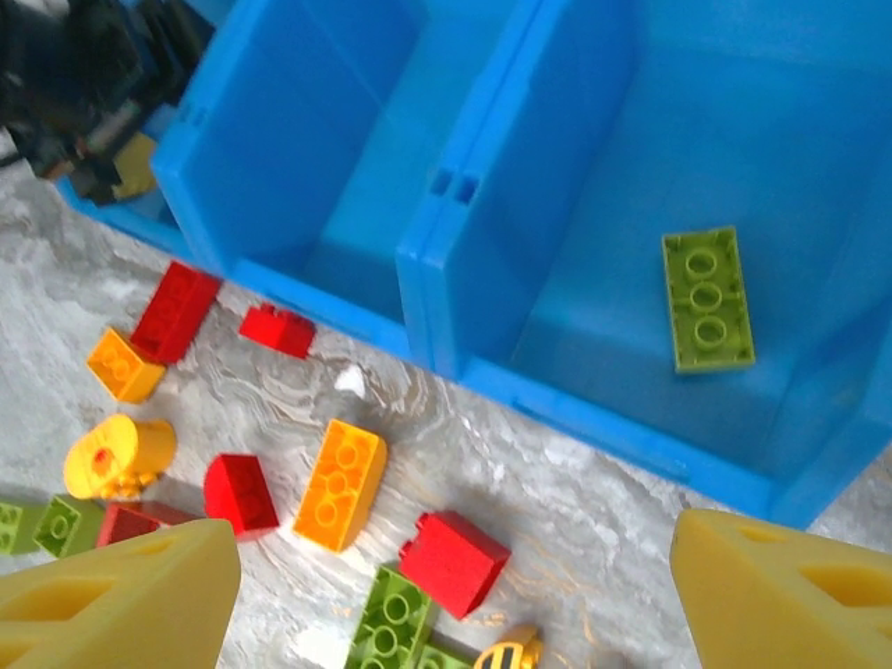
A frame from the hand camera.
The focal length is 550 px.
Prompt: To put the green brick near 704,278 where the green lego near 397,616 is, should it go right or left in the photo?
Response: left

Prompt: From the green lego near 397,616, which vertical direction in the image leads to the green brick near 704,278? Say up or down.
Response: up

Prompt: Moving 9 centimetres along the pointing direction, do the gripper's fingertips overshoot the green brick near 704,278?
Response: No.

